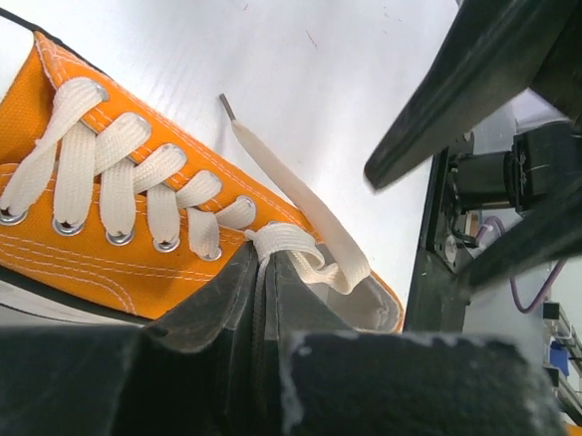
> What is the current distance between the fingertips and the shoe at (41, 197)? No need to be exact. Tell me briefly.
Around 7 cm to the shoe.
